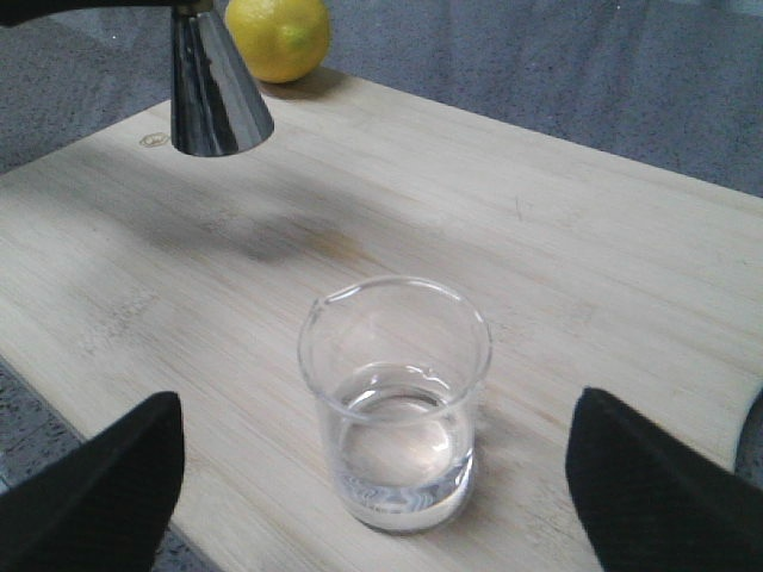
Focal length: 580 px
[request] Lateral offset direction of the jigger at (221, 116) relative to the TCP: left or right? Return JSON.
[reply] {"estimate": "left"}
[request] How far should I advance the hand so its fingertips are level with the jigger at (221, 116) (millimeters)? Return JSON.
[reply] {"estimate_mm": 130}
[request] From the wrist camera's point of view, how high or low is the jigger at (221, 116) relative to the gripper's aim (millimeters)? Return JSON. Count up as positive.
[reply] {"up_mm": 49}
